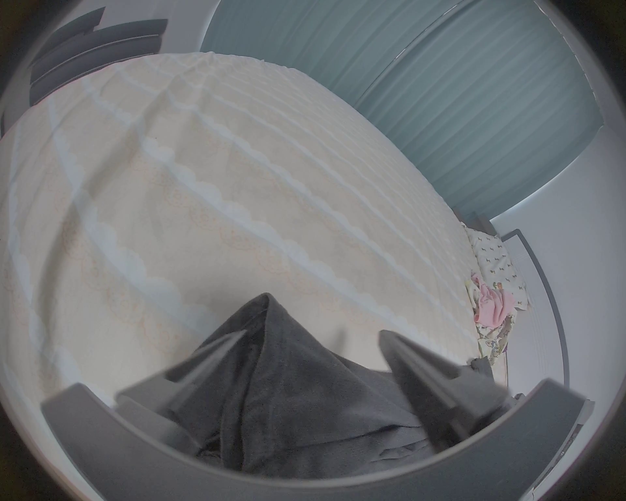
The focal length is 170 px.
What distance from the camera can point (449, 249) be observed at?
45.4cm

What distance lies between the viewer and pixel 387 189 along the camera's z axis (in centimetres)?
33.7

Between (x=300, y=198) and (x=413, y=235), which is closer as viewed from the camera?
(x=300, y=198)

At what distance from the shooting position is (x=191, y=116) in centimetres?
13.7

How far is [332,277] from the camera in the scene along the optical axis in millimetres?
148

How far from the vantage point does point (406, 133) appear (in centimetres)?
106.6

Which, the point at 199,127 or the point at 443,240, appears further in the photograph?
the point at 443,240

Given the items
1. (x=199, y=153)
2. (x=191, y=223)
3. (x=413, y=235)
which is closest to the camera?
(x=191, y=223)

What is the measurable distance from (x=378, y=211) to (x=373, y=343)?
0.645 ft

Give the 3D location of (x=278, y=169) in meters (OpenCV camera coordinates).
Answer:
(-0.037, -0.090, 0.175)

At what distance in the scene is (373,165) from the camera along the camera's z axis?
370mm

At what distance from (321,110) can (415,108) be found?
1.132 m

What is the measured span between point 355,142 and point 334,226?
1.116ft

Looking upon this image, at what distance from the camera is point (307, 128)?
0.272 metres

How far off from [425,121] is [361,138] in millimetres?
1097

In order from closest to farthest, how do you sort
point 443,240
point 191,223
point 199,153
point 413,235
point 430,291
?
point 191,223 < point 199,153 < point 430,291 < point 413,235 < point 443,240

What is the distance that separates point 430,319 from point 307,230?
8.88 inches

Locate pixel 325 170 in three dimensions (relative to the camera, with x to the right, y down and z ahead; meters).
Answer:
(0.019, -0.114, 0.227)

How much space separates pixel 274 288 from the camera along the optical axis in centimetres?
11.6

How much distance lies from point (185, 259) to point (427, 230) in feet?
1.551

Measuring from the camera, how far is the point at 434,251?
0.344m

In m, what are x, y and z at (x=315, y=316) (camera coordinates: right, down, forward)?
(0.002, 0.050, 0.123)

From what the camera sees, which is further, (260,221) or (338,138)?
(338,138)
